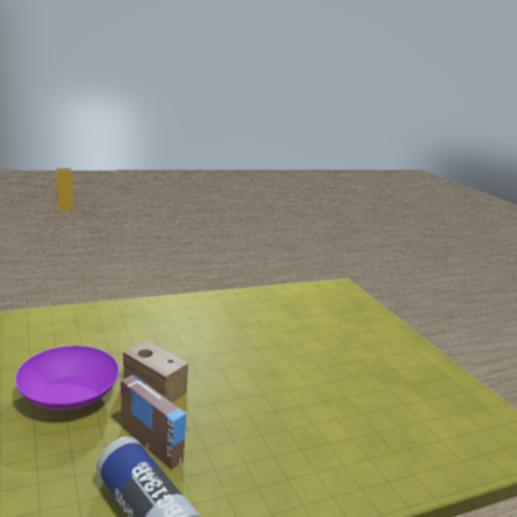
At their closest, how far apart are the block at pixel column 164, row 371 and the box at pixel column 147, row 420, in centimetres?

4.6 cm

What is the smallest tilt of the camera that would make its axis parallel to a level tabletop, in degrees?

23 deg

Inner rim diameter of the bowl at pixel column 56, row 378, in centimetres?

12.7 cm

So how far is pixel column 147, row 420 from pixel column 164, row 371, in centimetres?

9.1 cm

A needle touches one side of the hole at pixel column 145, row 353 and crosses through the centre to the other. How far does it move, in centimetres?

2.2 cm

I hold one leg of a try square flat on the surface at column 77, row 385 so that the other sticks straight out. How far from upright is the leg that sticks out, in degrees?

0 deg

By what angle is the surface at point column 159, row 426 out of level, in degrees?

90 deg

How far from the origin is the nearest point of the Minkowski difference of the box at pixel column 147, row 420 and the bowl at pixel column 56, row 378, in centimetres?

3.1 cm

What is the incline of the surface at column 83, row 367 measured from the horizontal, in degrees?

40 deg

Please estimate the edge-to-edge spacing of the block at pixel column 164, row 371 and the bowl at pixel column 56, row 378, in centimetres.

1.1 cm

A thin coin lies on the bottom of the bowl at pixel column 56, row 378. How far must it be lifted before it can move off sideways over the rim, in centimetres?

3.3 cm

